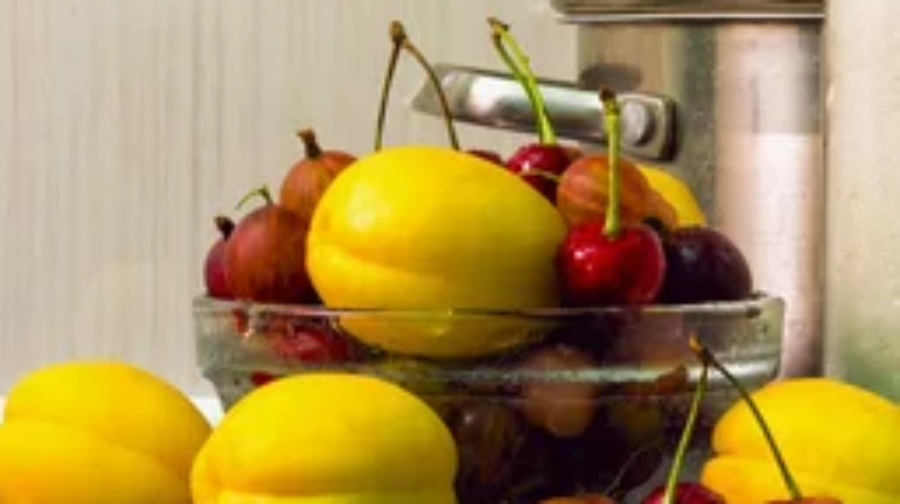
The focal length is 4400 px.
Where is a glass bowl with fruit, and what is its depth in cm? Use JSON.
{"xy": [495, 302], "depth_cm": 84.8}
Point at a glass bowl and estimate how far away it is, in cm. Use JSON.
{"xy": [523, 383], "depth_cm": 84.5}
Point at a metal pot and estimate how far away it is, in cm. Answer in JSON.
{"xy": [709, 92], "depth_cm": 101.4}
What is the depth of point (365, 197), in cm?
85.4
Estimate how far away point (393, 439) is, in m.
0.811
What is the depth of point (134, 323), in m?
1.127
